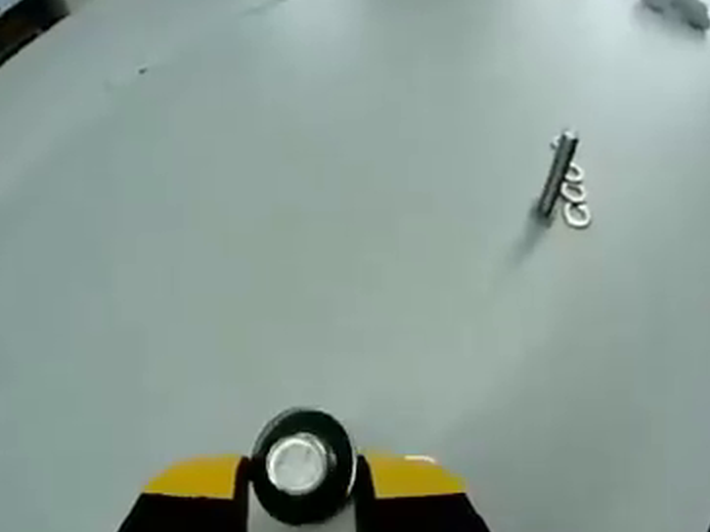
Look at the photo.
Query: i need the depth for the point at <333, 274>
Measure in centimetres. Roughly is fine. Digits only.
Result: 21
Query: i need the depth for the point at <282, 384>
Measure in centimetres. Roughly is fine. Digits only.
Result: 18
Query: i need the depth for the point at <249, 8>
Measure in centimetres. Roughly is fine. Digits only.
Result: 43
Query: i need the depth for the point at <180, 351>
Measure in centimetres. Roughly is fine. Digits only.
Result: 20
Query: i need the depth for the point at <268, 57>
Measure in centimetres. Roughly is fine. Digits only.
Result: 34
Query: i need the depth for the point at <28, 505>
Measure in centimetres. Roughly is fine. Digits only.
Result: 15
